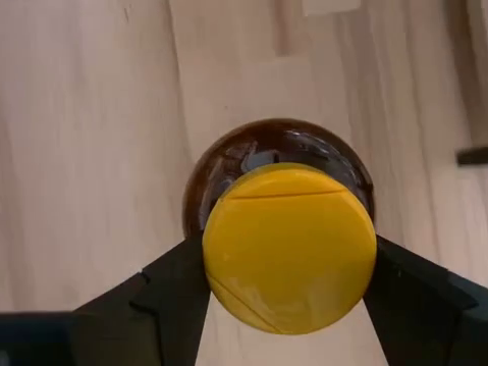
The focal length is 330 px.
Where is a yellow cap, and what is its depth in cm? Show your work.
Position in the image: (289, 241)
Edge pixels: (228, 190), (348, 310)
Size in the image = √((348 − 228)² + (310 − 190)²) = 170 px
Actual size ≈ 4.5 cm
Distance = focal length × actual size ÷ size in the image = 330 × 4.5 ÷ 170 = 8.7 cm
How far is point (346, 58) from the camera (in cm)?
23.2
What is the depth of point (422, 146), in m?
0.232
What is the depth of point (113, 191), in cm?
22.9
